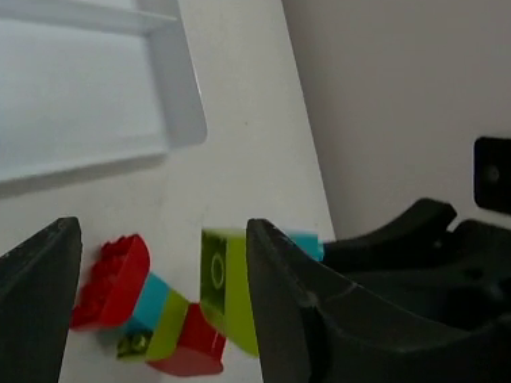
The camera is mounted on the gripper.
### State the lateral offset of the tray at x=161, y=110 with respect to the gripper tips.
left by 1.7 cm

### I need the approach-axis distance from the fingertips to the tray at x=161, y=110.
22.5 cm

